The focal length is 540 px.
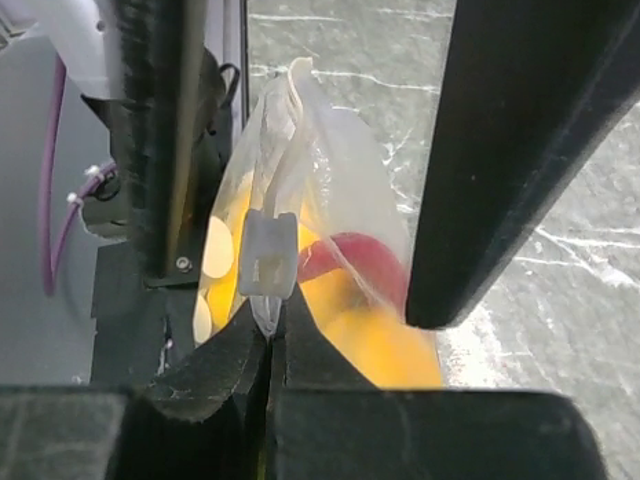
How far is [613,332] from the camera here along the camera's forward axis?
37.1 centimetres

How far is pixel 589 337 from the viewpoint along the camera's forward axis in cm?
37.1

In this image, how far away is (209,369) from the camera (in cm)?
8.5

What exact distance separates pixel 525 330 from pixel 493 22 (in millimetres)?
340

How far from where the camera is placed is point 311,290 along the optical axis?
0.22m

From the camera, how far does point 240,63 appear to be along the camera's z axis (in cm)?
54.8

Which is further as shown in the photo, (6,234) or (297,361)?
(6,234)

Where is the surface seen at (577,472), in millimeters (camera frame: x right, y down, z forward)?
(15, 13, 31)

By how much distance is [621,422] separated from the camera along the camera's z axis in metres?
0.34

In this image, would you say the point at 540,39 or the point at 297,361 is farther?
the point at 297,361

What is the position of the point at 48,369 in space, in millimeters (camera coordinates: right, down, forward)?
(-205, 98, 401)

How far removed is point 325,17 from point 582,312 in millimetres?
386

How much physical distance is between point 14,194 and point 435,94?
0.40 m

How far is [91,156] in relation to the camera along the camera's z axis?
50.7 centimetres

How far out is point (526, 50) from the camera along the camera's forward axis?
6.4 cm

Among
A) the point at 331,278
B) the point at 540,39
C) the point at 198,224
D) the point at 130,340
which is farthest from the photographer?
the point at 198,224

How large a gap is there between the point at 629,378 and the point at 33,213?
0.49 m
